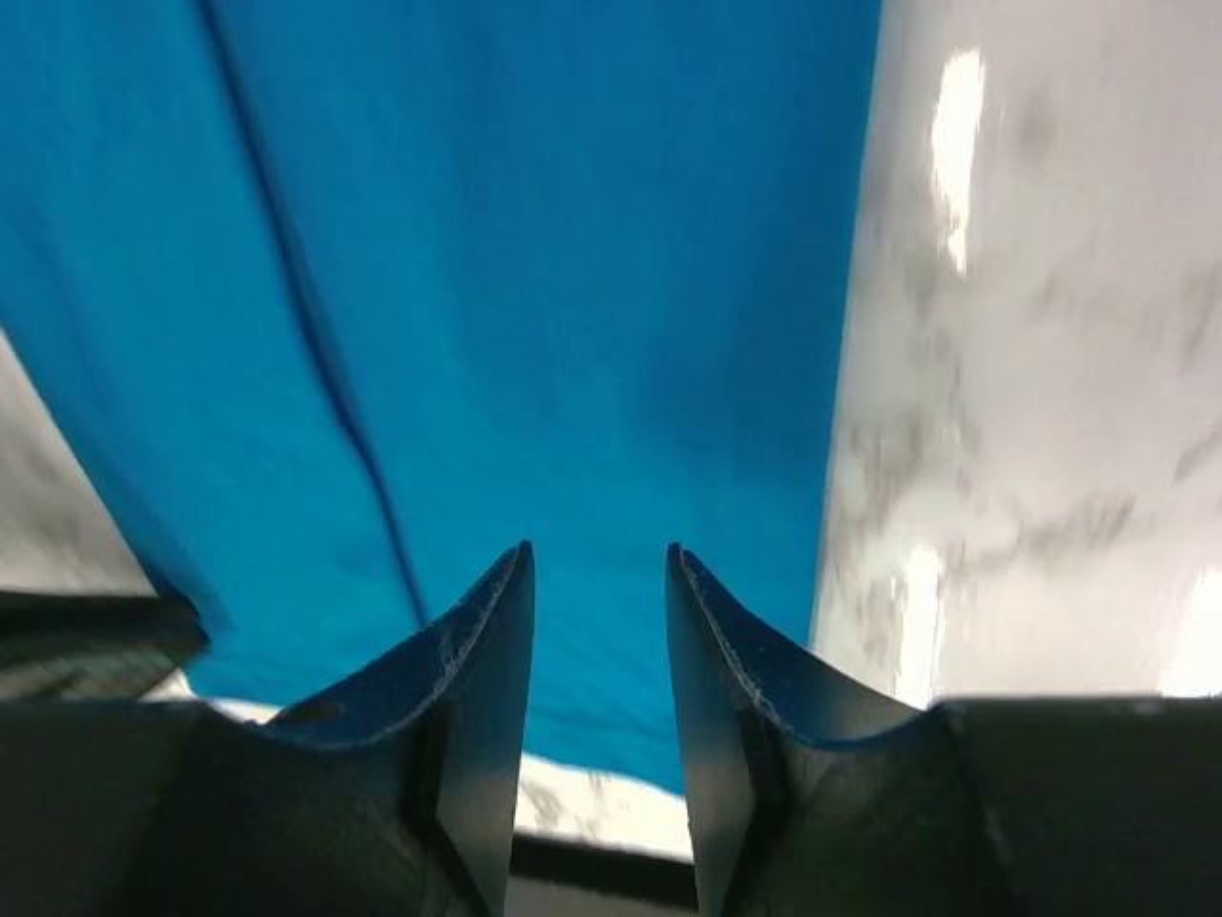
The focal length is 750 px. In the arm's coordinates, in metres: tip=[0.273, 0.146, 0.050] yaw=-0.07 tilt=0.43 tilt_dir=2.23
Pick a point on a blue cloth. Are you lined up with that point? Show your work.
Blue cloth: at (554, 224)
Spot straight below the gripper: (641, 472)
Gap right in the picture ~ -0.018 m
Gap up in the picture ~ 0.058 m
Picture right, in the arm's axes = (cos(yaw), sin(yaw)) = (cos(-0.07), sin(-0.07)) = (0.998, -0.070)
Picture up, in the arm's axes = (-sin(yaw), cos(yaw)) = (0.070, 0.998)
Move = gap right * picture right + gap up * picture up = -0.018 * (0.998, -0.070) + 0.058 * (0.070, 0.998) = (-0.014, 0.059) m
Goal = tip + move = (0.273, 0.146) + (-0.014, 0.059) = (0.259, 0.205) m
Length of the move = sqrt((-0.014)**2 + 0.059**2) = 0.061 m
Lined up (within 0.02 m)? 0.061 >= 0.02, so no
